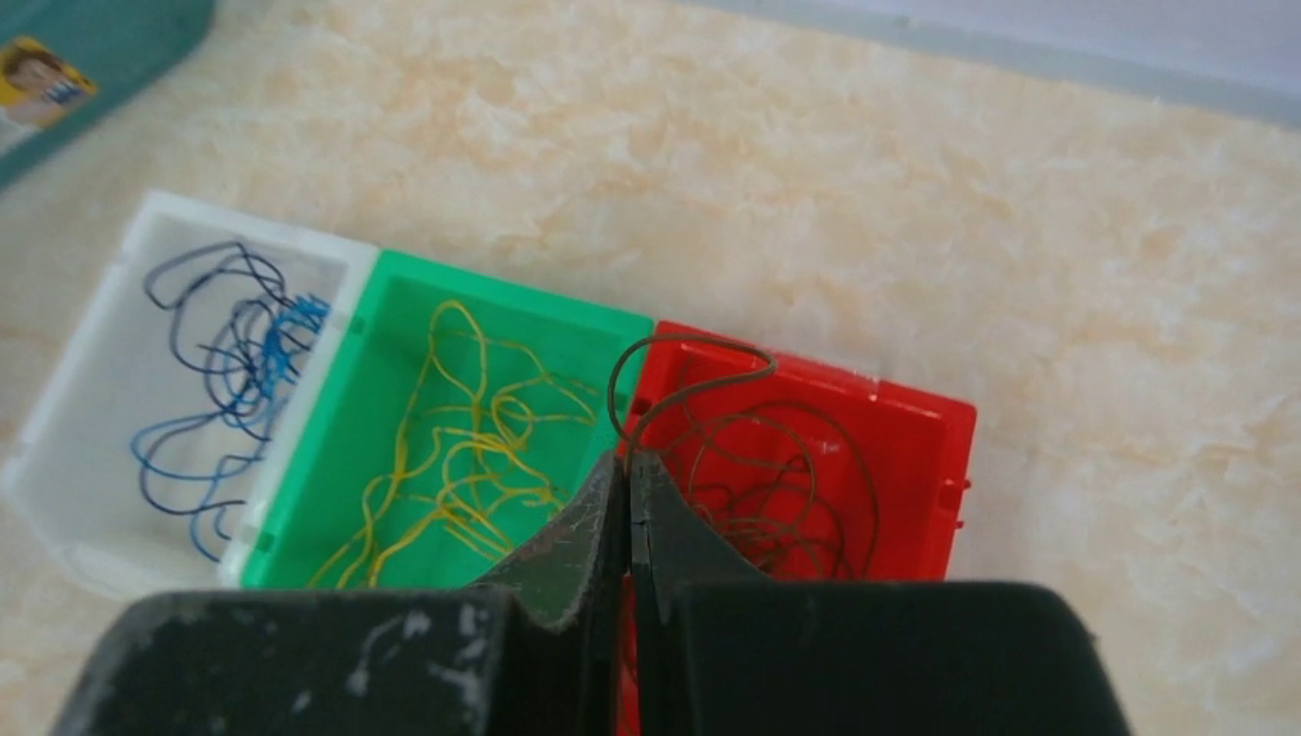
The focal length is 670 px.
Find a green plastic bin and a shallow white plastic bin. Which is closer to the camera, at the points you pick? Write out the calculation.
Green plastic bin: pixel (571, 330), depth ~ 26.4 cm
Shallow white plastic bin: pixel (164, 422), depth ~ 31.6 cm
Comparison: 26.4 < 31.6
Closer: green plastic bin
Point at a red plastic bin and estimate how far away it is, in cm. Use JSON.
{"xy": [910, 428], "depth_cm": 24.3}
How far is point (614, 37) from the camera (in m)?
0.385
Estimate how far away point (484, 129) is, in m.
0.378
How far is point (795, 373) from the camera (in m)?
0.241
